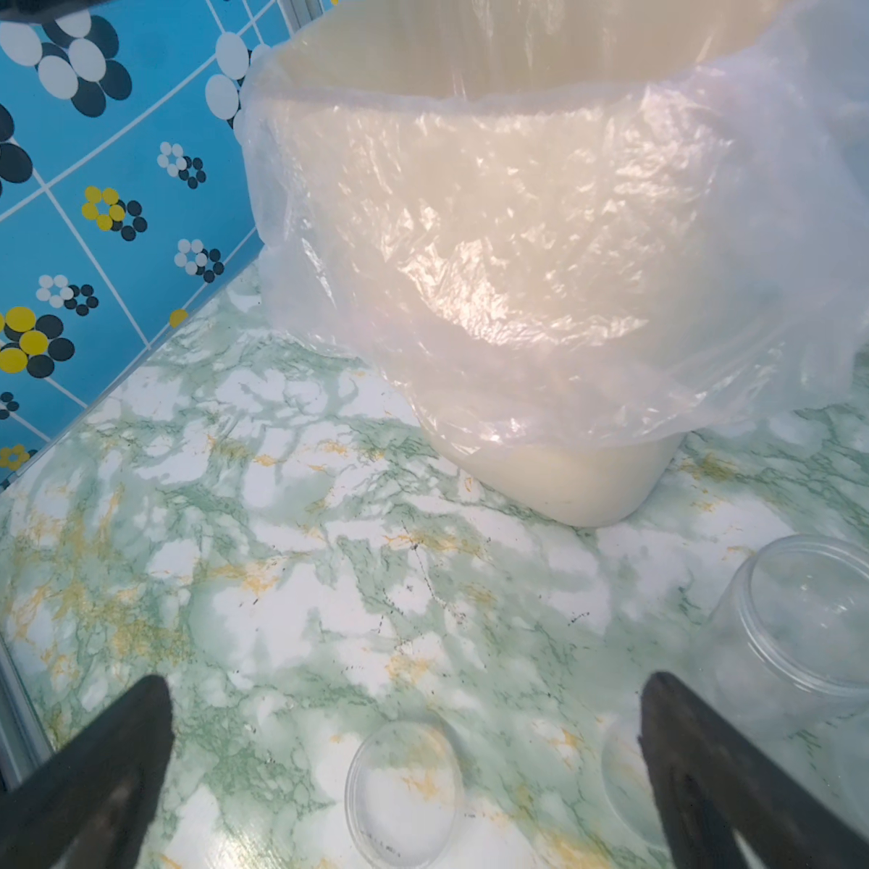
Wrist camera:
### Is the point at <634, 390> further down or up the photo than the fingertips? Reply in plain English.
In the photo, the point at <634, 390> appears further up.

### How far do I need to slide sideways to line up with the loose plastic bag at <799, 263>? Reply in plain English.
10.3 cm to the right.

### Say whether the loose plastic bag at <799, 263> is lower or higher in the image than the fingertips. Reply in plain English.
In the image, the loose plastic bag at <799, 263> appears higher than the fingertips.

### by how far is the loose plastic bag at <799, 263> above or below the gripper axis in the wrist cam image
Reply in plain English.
Moving 6.7 cm up aligns it.

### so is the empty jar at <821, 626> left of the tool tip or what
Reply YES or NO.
NO.

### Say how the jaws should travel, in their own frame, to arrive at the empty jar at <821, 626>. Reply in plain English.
Shift 15.9 cm to the right, 5.6 cm down and 7.0 cm forward.

